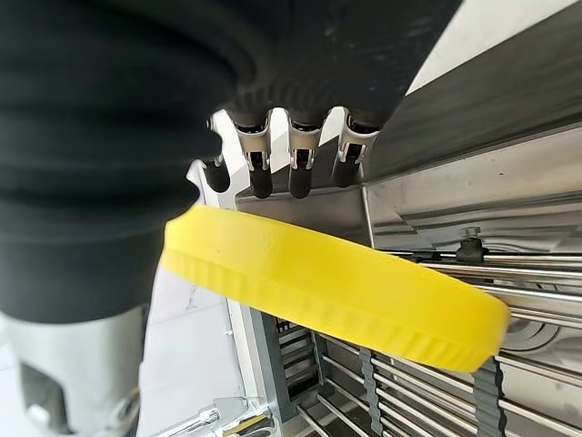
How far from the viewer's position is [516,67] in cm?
11.7

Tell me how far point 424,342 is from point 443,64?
0.115 meters

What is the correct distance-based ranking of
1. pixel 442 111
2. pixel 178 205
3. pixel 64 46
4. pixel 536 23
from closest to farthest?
pixel 64 46, pixel 178 205, pixel 536 23, pixel 442 111

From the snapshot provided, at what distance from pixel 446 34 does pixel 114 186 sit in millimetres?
138

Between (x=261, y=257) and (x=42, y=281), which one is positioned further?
(x=261, y=257)

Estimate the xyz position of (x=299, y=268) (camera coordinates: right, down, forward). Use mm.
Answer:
(9, 13, 105)

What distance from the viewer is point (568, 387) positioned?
163mm

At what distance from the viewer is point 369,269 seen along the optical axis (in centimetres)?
10.3

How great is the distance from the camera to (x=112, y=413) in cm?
6.3

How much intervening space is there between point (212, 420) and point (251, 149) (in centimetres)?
49.1

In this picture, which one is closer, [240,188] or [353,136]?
[353,136]

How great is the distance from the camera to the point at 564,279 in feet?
0.513

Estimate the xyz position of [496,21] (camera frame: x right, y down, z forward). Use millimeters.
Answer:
(78, -75, 100)

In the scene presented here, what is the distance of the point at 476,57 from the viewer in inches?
4.52

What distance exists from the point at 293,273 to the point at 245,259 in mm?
20

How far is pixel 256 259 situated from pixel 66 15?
8.5 centimetres

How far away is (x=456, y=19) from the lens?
11.2cm

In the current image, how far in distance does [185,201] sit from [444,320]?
0.345ft

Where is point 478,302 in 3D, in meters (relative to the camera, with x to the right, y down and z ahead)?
(0.083, 0.029, 0.117)

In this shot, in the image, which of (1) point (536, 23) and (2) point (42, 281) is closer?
(2) point (42, 281)

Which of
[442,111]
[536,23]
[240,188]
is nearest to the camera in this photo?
[536,23]

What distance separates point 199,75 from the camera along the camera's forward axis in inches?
2.01

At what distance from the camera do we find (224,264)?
116mm
